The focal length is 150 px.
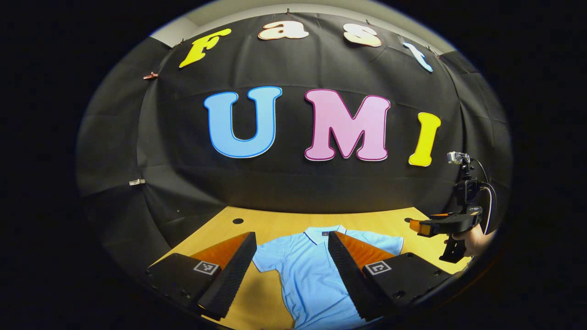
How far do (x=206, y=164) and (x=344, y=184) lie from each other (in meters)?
0.61

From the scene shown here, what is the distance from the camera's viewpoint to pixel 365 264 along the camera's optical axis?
7.3 centimetres

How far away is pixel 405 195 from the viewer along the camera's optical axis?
0.55 m

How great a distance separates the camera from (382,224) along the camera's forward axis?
50.3cm

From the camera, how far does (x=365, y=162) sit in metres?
0.53

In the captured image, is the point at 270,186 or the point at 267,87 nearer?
the point at 267,87

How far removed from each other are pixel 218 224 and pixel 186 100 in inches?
26.64

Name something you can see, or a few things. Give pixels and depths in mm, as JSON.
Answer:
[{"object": "light blue polo shirt", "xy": [307, 271], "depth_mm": 311}, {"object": "table", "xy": [275, 222], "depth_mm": 594}]

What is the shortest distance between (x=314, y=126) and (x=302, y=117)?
5.6 centimetres

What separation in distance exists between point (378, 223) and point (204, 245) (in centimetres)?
70.6

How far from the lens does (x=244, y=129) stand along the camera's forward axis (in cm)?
52.3

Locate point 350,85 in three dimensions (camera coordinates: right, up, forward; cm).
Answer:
(22.6, 36.5, 45.5)

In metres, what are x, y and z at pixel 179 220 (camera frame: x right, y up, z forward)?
(-0.636, -0.334, 0.589)

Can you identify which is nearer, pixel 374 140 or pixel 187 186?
pixel 374 140

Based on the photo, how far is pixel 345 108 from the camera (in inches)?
18.79

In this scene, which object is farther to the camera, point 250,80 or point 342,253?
point 250,80

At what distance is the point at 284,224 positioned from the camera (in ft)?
1.89

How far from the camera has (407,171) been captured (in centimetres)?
51.5
